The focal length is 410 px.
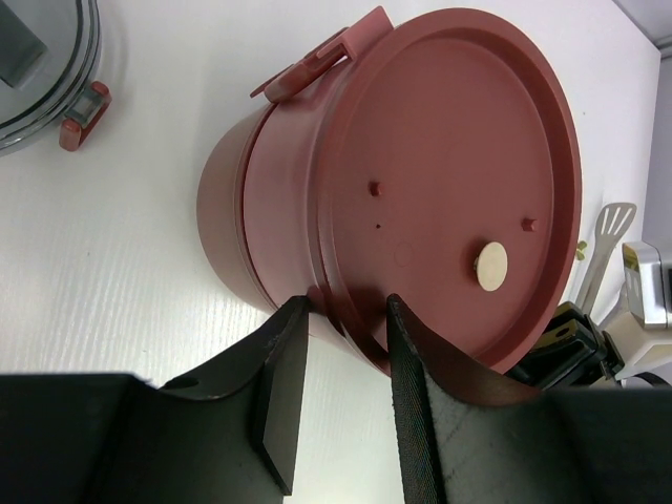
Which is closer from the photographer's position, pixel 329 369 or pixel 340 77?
pixel 340 77

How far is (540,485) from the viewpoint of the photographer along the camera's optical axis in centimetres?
3.7

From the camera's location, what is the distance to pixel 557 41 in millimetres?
488

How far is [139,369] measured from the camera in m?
0.249

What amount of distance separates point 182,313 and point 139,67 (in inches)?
5.95

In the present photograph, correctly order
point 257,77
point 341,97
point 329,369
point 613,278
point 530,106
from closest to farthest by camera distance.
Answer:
point 341,97 → point 530,106 → point 257,77 → point 329,369 → point 613,278

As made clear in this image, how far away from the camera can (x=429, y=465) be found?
7.0 cm

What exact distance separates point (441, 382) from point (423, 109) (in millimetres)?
103

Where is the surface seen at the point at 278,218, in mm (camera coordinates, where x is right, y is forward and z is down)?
(-22, 145, -12)

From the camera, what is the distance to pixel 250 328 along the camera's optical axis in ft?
0.946

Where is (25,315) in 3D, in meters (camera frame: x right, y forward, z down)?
(-0.168, 0.216, 0.033)

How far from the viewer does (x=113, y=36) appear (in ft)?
0.764

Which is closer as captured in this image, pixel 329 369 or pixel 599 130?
pixel 329 369

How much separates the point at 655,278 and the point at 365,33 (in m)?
0.191

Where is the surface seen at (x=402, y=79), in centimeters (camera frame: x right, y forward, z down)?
(2.1, 13.7, -5.8)

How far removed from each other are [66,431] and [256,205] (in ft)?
0.451

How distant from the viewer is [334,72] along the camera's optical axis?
0.131 metres

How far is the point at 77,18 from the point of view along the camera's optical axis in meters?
0.193

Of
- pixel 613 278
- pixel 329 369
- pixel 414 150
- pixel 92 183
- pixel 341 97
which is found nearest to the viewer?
pixel 341 97

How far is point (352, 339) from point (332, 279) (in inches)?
0.83

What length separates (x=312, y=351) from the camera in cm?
31.8

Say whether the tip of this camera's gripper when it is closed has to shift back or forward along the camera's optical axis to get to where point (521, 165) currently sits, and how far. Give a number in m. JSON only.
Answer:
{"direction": "forward", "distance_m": 0.026}

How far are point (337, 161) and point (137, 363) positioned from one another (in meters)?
0.200

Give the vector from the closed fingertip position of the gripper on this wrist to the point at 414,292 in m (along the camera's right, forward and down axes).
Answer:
(0.026, 0.003, -0.004)

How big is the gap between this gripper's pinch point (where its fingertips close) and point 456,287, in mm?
47

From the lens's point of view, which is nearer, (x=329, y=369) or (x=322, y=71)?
(x=322, y=71)

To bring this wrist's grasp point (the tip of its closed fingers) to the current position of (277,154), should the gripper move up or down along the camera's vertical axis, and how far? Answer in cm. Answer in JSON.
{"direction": "up", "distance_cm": 5.4}
